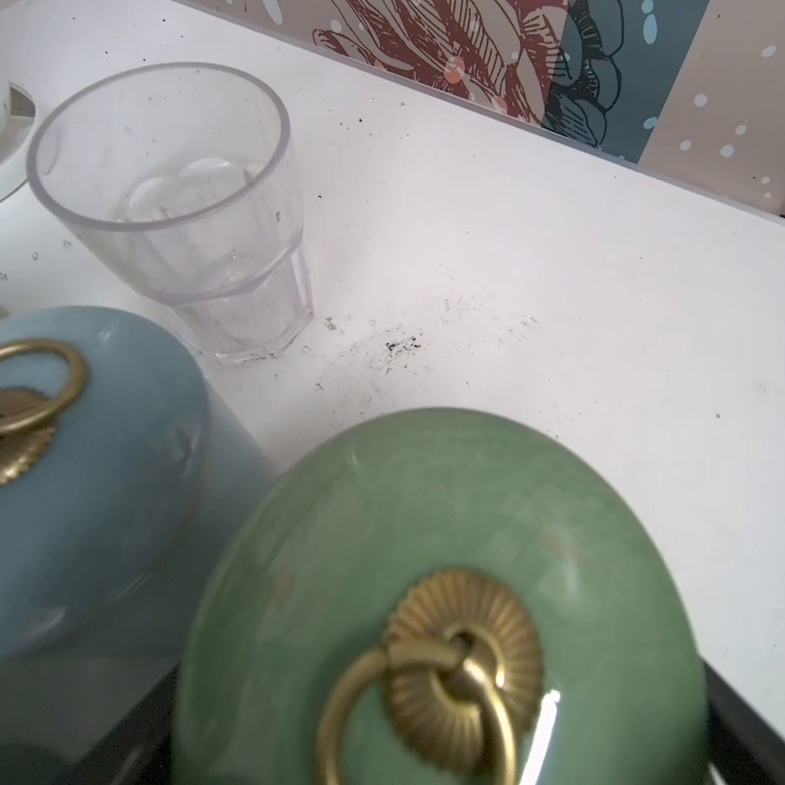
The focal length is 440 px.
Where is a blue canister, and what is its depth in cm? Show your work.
Location: (40, 492)
Edges: (34, 312), (53, 649)
Size in pixels = sqrt((53 - 34)**2 + (649 - 312)**2) = 338 px
Real size ~ 7.5 cm
Depth = focal length * real size / size in pixels = 440 * 7.5 / 338 = 9.8 cm
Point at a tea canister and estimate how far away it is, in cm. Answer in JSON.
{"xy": [442, 628], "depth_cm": 6.3}
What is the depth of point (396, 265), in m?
0.24
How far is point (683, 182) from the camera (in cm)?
35.9
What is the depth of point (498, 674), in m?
0.06
